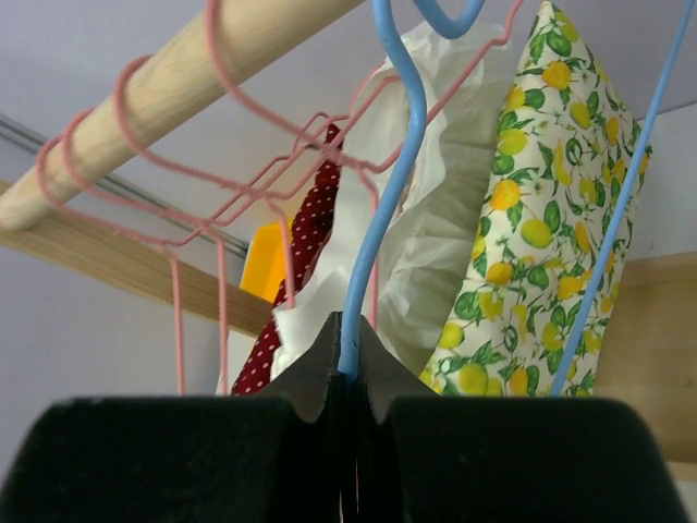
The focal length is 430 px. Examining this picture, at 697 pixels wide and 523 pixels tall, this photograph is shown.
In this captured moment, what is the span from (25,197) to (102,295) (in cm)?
66.6

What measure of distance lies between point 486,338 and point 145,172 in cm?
83.8

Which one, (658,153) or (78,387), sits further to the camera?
(78,387)

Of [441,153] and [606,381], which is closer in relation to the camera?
[441,153]

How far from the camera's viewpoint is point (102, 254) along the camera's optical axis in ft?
1.254

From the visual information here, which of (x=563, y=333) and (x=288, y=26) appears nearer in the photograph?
(x=288, y=26)

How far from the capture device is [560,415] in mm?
33

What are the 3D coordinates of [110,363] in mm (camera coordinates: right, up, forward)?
(-499, -200, 871)

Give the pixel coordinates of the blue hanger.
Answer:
[377, 218]

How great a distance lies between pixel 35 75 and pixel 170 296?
523mm

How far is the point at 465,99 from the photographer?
1.119ft

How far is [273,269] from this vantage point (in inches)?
40.56

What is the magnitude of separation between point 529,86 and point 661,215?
37.4 centimetres

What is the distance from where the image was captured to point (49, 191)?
0.822ft

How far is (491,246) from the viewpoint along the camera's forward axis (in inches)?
11.60

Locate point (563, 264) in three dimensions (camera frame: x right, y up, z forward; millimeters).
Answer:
(155, 1, 312)

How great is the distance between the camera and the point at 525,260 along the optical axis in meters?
0.294

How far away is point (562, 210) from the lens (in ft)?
1.016
